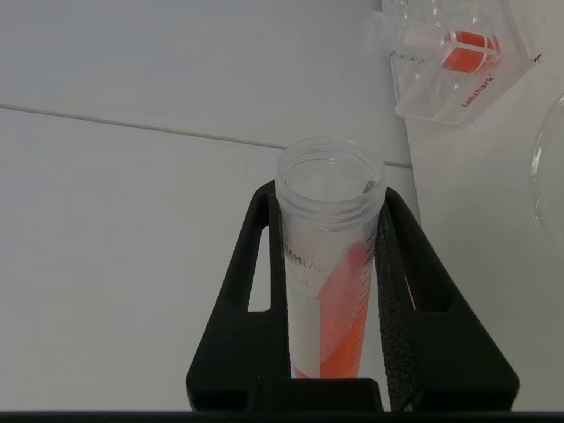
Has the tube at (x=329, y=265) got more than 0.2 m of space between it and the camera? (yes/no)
no
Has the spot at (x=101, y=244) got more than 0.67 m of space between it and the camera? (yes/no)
no
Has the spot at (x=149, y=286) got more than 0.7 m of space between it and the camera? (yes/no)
no
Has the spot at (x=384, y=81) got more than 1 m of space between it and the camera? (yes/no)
no
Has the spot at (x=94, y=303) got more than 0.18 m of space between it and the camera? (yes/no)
yes
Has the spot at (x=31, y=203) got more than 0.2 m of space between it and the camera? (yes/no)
yes
